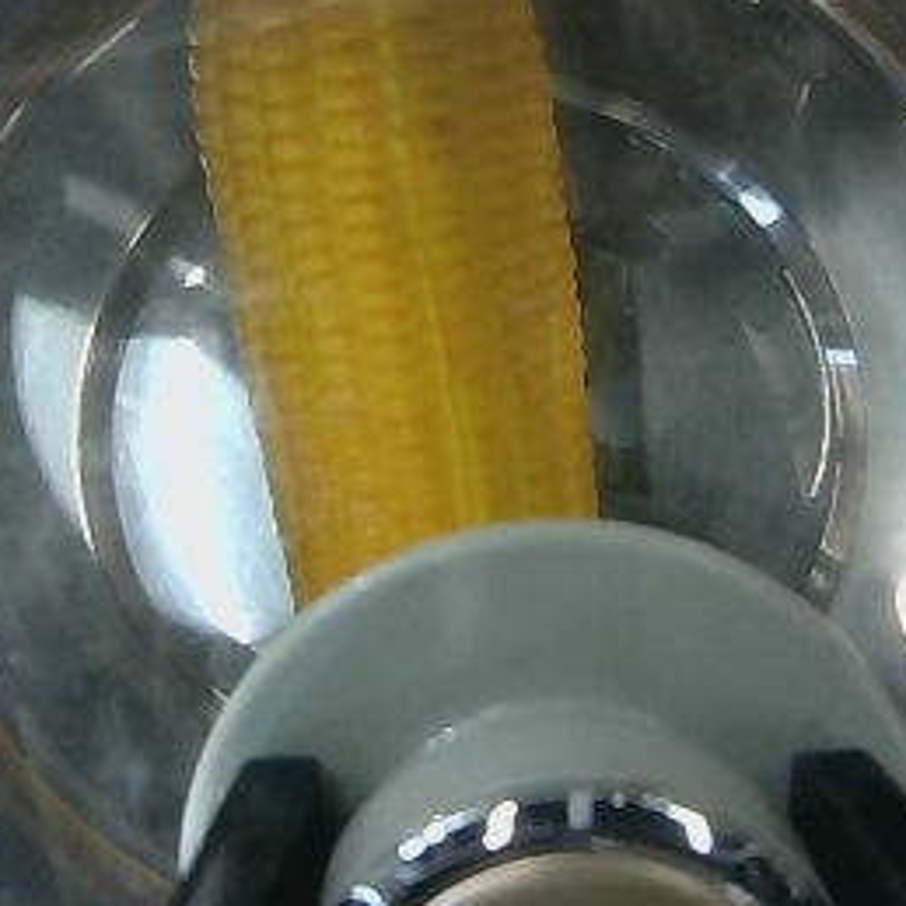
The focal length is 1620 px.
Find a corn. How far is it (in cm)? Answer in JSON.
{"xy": [365, 64], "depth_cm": 21.4}
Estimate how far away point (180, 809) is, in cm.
26.2
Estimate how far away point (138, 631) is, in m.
0.27
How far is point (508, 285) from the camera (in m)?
0.22
